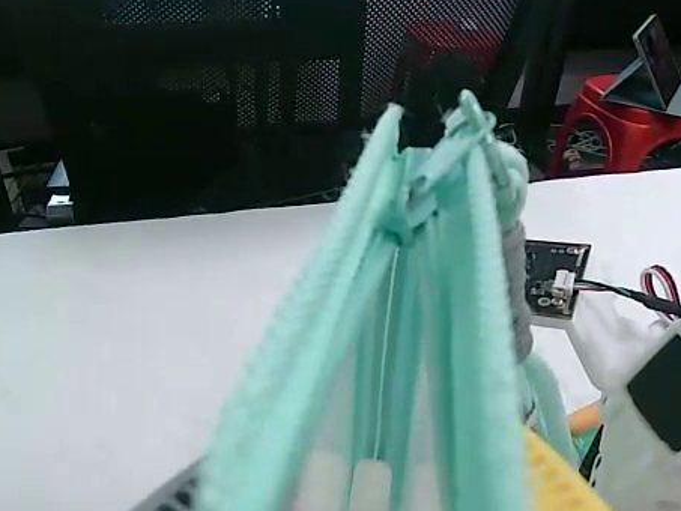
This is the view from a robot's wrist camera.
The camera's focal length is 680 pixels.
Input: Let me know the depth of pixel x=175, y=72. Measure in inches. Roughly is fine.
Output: Approx. 24 inches.
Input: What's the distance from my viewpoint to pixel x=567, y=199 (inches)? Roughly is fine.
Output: Approx. 22 inches.
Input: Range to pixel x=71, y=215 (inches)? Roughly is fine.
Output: Approx. 30 inches.
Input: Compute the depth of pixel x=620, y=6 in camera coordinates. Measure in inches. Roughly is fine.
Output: Approx. 74 inches.
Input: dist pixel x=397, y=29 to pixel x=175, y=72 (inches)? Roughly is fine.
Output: Approx. 8 inches.
